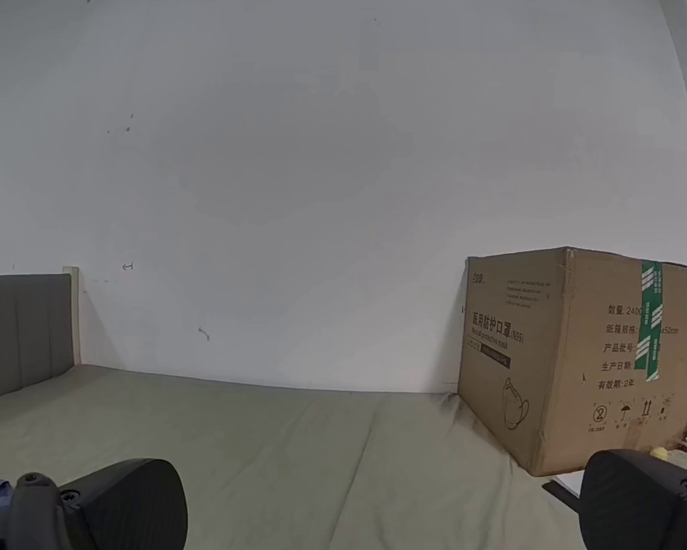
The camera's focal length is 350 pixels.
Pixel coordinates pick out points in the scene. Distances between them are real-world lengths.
Measure the straight-line distance from the spot at pixel (x=312, y=195) to the spot at pixel (x=192, y=177). Answer: Straight line: 0.450 metres.
is the spot at pixel (x=170, y=153) more distant from the lens than the spot at pixel (x=514, y=344)
Reply YES or NO. Answer: YES.
How much distance separates the camera from the spot at pixel (x=312, y=195)? Answer: The camera is 1.197 metres from the spot at pixel (x=312, y=195).
Report the depth value at the spot at pixel (x=192, y=177). Answer: About 1.192 metres from the camera.
So how far away from us is the spot at pixel (x=518, y=305) in this picture? Answer: The spot at pixel (x=518, y=305) sits about 0.791 metres away.
Need depth of the spot at pixel (x=132, y=397) from the camera. Answer: Maybe 0.904 metres.
